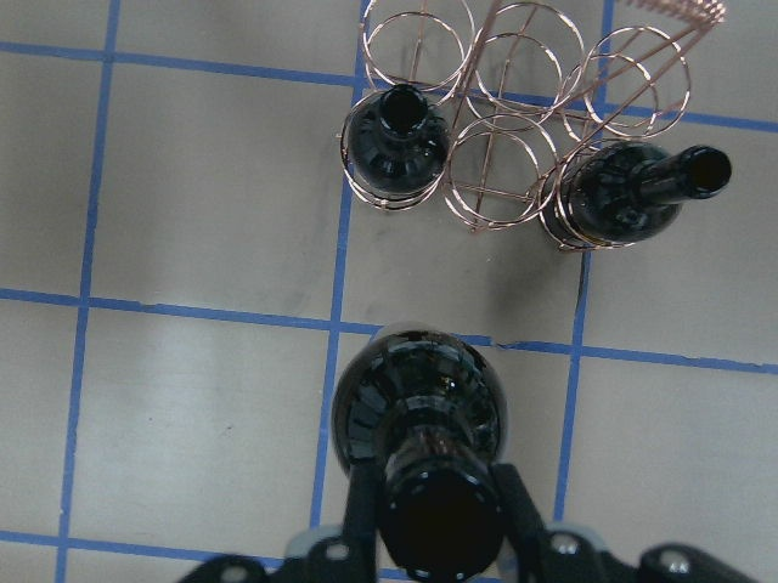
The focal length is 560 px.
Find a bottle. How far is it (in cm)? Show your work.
Pixel: (625, 194)
Edge pixels: (607, 147), (661, 230)
Apparent size = √((661 − 607)² + (230 − 147)²) = 99 px
Physical size ≈ 6.9 cm
Depth = focal length × physical size ÷ apparent size = 560 × 6.9 ÷ 99 = 39.0 cm
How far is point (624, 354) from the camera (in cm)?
55.3
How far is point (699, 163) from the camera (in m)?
0.296
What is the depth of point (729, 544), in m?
0.558
